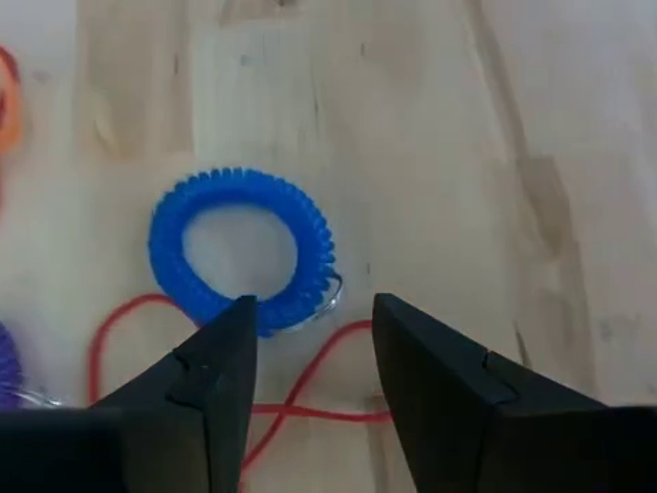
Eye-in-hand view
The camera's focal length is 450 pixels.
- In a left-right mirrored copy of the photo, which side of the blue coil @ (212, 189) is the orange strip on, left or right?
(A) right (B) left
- (A)
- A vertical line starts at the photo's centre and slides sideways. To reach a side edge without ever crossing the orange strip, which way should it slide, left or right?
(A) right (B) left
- (A)
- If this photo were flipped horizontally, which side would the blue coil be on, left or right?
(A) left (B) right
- (B)
